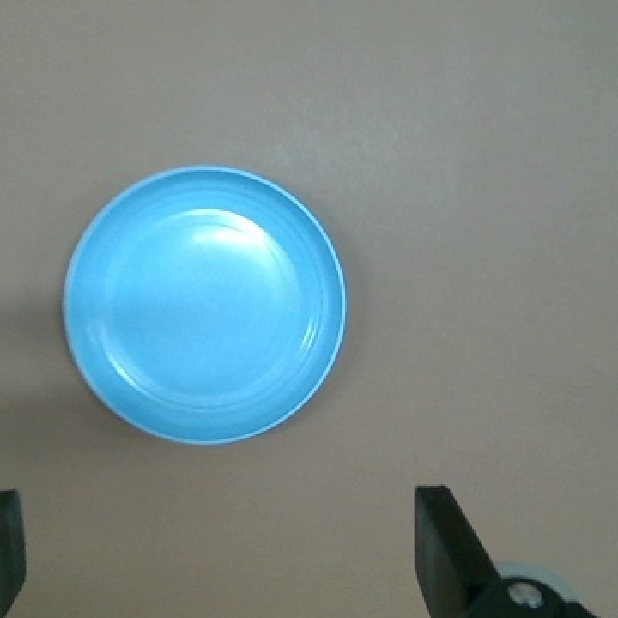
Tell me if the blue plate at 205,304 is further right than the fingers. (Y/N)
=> N
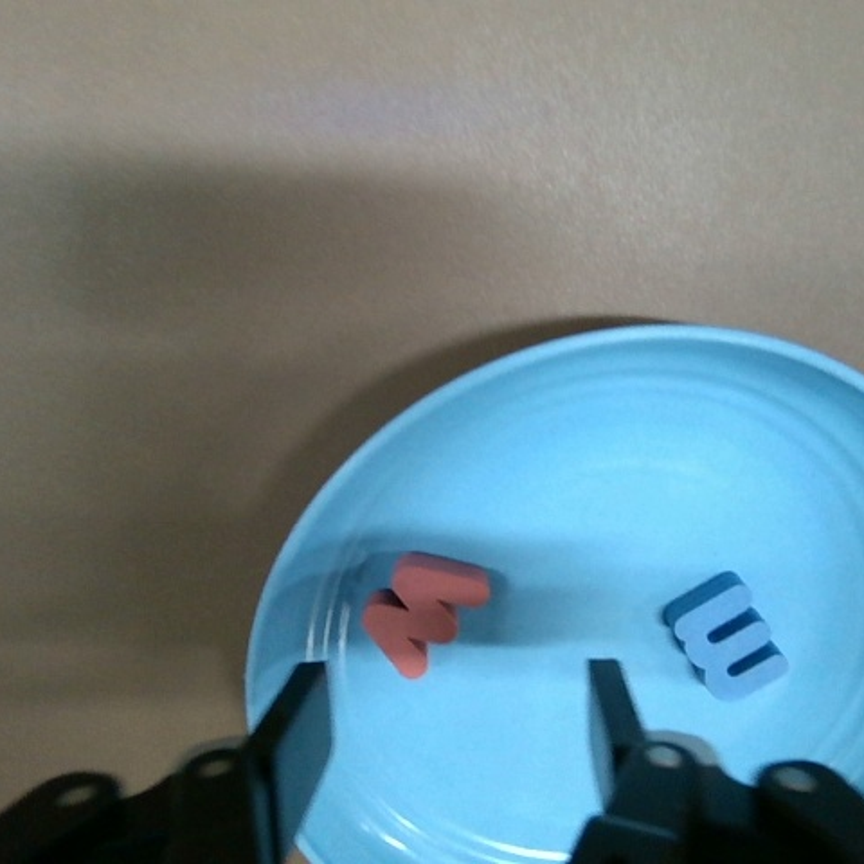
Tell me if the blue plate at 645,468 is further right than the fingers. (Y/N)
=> Y
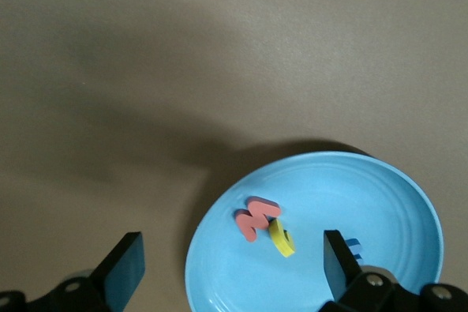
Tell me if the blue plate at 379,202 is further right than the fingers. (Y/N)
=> Y
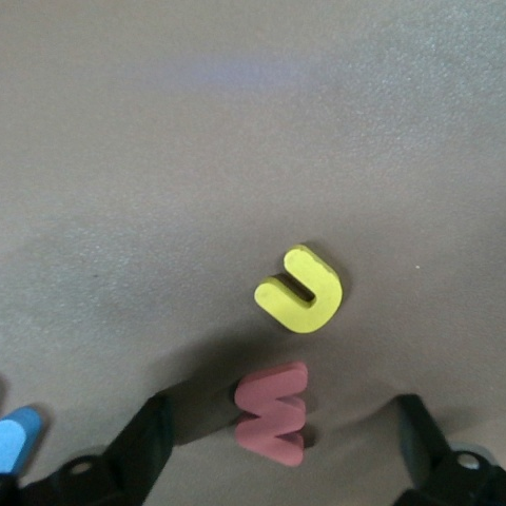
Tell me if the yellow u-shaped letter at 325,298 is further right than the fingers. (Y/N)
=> Y
